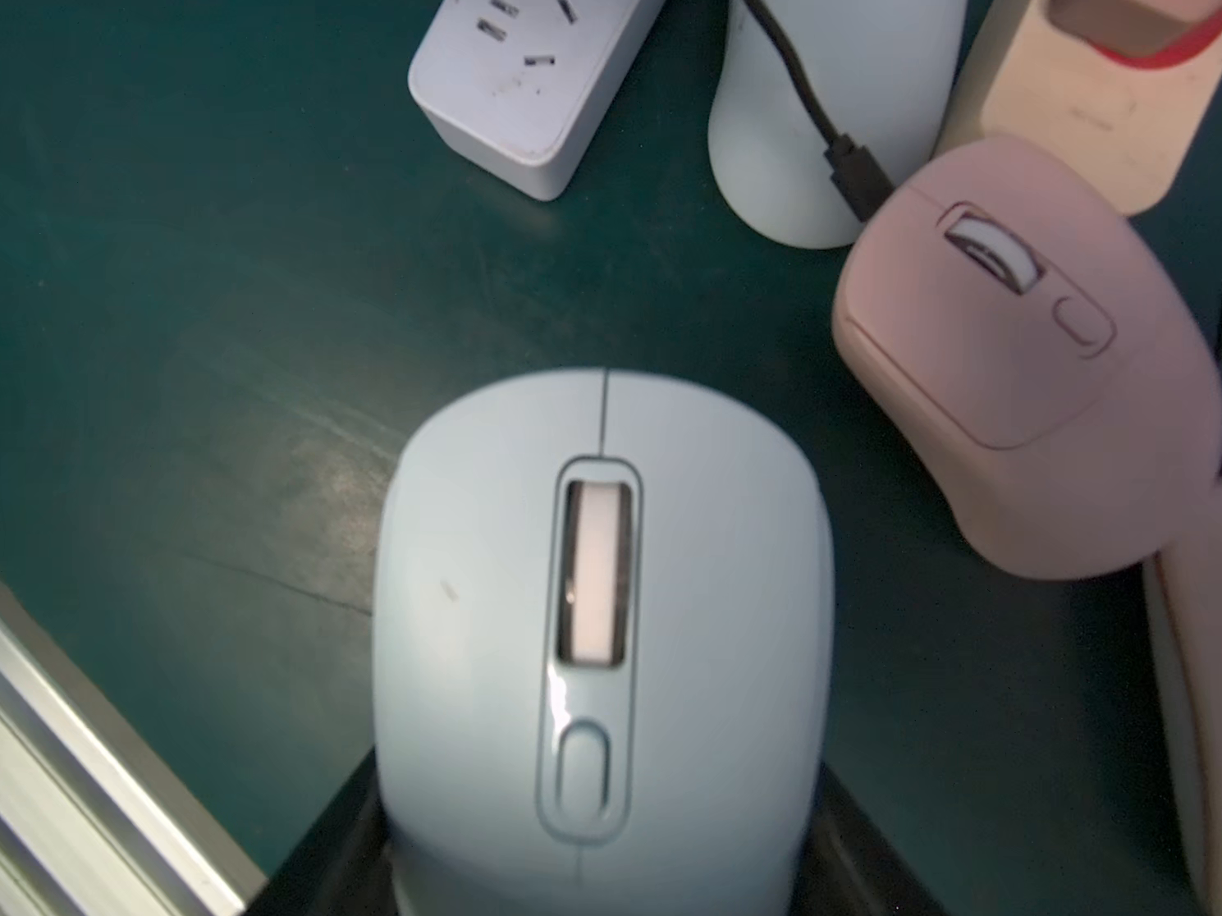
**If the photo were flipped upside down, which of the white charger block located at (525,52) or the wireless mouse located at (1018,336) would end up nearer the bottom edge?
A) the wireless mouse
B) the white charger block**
B

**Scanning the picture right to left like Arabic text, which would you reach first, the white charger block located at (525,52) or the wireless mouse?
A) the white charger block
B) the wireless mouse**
B

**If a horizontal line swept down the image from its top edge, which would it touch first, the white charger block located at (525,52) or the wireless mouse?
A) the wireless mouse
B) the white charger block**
B

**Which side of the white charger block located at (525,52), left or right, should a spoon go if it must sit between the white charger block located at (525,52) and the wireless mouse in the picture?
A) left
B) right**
B

